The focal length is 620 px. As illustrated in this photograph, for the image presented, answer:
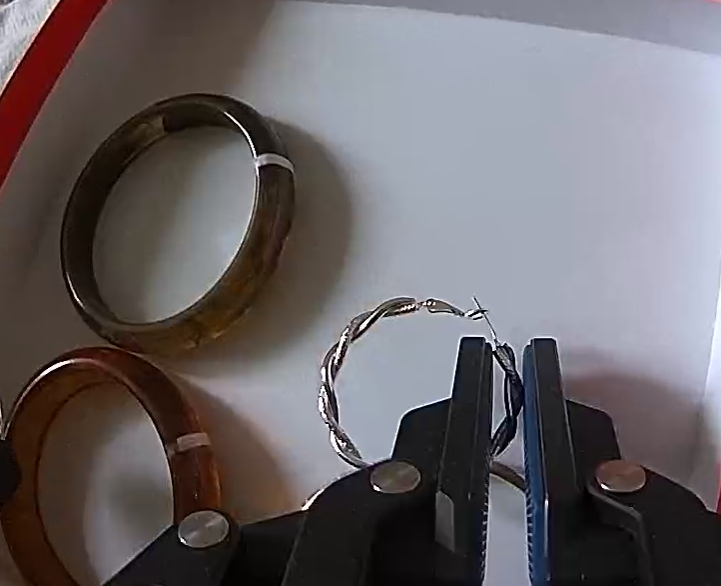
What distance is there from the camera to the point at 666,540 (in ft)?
0.21

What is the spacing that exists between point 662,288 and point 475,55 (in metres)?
0.08

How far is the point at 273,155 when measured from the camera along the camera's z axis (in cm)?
15.5

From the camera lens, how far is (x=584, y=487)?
8.0cm

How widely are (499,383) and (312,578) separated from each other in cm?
7.5

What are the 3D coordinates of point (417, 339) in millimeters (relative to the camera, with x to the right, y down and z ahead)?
(13, 11, 141)

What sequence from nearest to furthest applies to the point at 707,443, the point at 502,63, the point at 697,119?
1. the point at 707,443
2. the point at 697,119
3. the point at 502,63

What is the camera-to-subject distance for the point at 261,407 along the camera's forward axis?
0.480 ft

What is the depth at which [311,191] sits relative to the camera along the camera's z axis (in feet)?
0.53

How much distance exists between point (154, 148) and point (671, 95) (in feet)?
0.49

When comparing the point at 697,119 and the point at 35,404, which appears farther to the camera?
the point at 35,404

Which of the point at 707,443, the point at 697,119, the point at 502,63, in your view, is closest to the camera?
the point at 707,443

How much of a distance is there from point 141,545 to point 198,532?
0.283 ft

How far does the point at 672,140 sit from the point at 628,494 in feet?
0.32

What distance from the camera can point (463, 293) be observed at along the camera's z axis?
0.460ft

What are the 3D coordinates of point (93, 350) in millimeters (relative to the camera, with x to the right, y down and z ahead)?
(-74, 17, 157)

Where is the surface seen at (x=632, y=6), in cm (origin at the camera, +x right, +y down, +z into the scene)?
(6.8, -7.3, 13.4)

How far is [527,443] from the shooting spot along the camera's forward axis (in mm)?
96

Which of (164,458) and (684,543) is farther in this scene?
(164,458)

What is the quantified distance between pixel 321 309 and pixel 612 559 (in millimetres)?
94

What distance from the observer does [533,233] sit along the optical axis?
0.14 m

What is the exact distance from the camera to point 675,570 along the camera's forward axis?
61 mm

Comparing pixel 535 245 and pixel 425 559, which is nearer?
pixel 425 559
